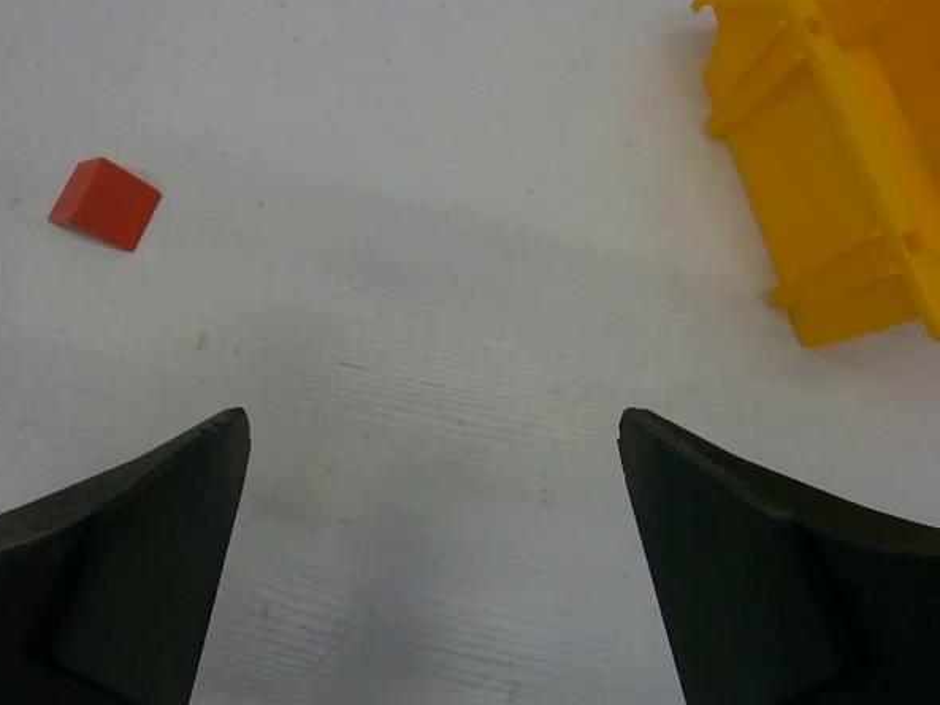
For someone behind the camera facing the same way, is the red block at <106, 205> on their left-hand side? Yes.
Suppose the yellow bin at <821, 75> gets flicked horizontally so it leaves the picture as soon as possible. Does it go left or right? Right.
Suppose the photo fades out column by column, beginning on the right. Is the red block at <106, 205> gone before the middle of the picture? No.
